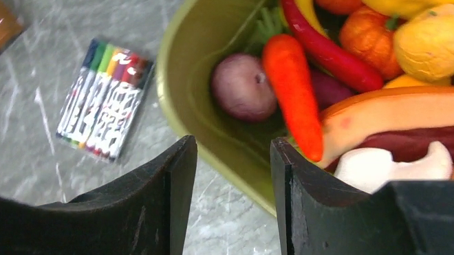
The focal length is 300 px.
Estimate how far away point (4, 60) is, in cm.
43.4
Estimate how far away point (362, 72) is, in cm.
28.1
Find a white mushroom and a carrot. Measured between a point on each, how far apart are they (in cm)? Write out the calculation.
White mushroom: pixel (366, 168), depth ≈ 22.8 cm
Carrot: pixel (286, 67), depth ≈ 26.6 cm
Difference in the image plane ≈ 10.0 cm
Depth difference = 26.6 - 22.8 = 3.8 cm
Distance = √(difference in the image plane² + depth difference²) = √(10.0² + 3.8²) = 10.7 cm
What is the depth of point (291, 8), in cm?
29.3
